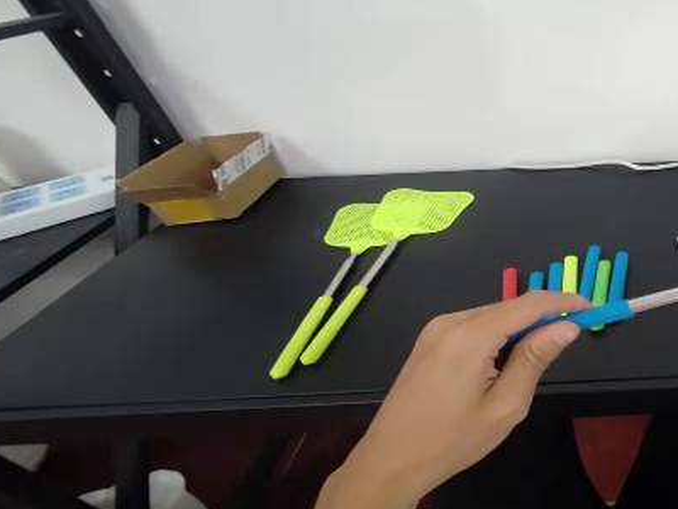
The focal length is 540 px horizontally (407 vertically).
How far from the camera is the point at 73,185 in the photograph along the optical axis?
90.6 centimetres

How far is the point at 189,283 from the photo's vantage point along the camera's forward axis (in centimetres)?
67.8

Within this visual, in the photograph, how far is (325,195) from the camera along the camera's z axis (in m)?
0.78

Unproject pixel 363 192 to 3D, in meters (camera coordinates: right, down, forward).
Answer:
(0.023, -0.100, 0.761)

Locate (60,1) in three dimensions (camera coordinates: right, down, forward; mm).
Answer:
(-278, -355, 699)

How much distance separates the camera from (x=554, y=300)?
0.930 feet

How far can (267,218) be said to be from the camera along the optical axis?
0.77m

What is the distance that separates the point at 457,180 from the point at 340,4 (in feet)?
1.05

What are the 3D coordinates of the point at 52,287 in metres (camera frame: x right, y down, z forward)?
(-0.253, 0.028, 0.757)

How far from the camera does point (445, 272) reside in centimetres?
56.8

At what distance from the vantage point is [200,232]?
0.79 m

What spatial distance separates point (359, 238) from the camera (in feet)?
2.14

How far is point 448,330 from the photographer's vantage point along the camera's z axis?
0.959 feet
